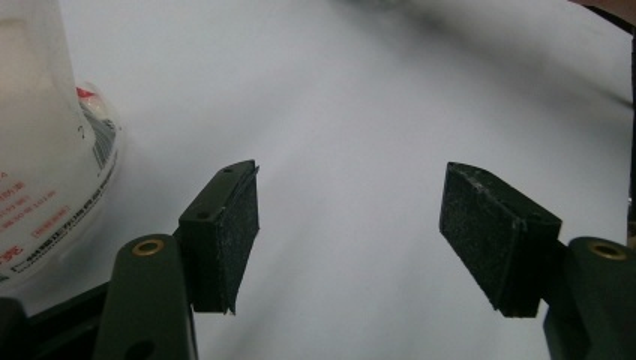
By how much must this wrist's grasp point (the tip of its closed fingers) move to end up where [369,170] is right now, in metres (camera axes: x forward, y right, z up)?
(0.092, 0.022, 0.008)

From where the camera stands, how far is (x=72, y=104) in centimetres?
10.6

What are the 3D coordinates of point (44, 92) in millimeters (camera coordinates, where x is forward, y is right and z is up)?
(94, -80, 26)

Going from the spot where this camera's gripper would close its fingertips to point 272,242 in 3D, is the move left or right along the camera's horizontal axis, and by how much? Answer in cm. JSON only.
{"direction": "left", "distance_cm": 3.4}

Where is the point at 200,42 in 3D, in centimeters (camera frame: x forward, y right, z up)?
(21.9, -8.0, 9.3)

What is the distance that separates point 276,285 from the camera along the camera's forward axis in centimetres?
15.9

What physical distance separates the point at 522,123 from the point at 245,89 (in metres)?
0.218

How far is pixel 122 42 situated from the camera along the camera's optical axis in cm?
20.3

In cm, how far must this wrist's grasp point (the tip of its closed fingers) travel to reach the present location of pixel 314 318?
8.0

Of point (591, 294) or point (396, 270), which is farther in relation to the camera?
point (396, 270)

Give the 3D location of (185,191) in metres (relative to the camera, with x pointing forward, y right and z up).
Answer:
(0.169, -0.069, -0.006)

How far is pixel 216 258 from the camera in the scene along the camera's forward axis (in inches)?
2.79

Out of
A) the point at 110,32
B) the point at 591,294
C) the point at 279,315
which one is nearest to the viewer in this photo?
the point at 591,294

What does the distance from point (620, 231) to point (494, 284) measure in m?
0.235

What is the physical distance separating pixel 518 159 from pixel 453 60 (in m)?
0.100

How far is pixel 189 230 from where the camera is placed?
71mm

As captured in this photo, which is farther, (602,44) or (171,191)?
(602,44)

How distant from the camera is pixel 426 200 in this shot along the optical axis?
8.06 inches

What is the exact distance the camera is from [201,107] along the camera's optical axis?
19.6cm

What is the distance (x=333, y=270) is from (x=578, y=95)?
290mm

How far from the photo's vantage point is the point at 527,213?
0.071 m

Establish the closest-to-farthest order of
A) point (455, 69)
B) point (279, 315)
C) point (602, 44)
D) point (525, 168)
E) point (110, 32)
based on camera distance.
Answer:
point (279, 315) < point (110, 32) < point (525, 168) < point (455, 69) < point (602, 44)

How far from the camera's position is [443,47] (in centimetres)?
28.2

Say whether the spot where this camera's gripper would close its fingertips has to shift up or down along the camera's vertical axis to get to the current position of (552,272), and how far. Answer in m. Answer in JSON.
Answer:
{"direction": "down", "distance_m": 0.018}

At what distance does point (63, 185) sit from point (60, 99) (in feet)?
0.096

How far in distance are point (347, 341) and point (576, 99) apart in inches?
11.76

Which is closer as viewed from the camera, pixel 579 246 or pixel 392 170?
pixel 579 246
